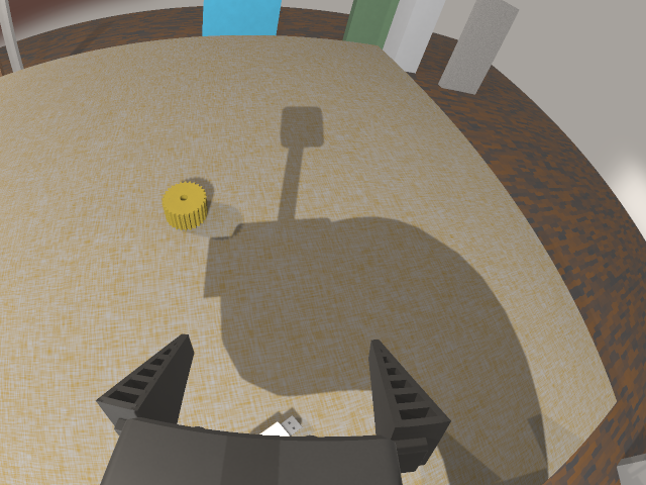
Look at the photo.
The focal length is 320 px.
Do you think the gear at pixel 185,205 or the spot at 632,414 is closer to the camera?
gear at pixel 185,205
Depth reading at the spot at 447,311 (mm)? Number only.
305
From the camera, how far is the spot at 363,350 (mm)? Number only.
265
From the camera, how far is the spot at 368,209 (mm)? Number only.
362
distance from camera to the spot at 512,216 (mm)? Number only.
422
